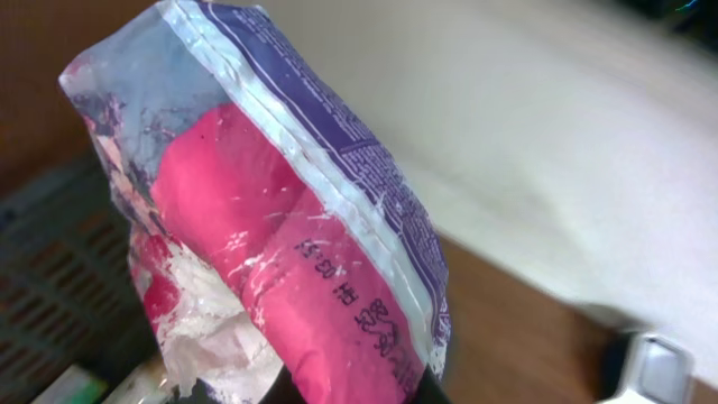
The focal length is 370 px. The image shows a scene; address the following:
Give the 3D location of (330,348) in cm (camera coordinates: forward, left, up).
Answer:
(6.4, 0.5, -2.5)

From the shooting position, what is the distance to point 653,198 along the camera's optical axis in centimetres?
27.0

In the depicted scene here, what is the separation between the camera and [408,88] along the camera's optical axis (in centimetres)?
32.3

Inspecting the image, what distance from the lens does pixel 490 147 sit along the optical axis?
0.317 meters

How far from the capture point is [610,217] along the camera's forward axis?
298 millimetres

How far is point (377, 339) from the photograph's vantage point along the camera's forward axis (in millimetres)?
67

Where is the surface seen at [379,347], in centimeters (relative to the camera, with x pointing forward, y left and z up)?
(6.7, -0.3, -2.6)

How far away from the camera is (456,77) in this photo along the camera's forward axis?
29.3 centimetres

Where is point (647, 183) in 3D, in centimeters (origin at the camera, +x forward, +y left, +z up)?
(26.5, -21.1, 1.4)

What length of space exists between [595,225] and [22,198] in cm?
43.2

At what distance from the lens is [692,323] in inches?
12.70

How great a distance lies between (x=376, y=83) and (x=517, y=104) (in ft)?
0.414

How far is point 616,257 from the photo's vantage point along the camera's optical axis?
1.056 feet

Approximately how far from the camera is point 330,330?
0.212 ft
